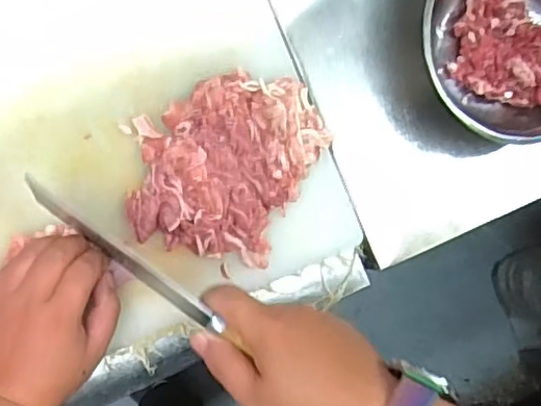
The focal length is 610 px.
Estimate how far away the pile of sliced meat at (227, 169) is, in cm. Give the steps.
Opposite edges: (137, 138), (330, 138)
Real span ≈ 16.1 cm
Span in the image = 330 - 137 = 193 px
Depth = focal length * real span / span in the image = 610 * 16.1 / 193 = 50.9 cm
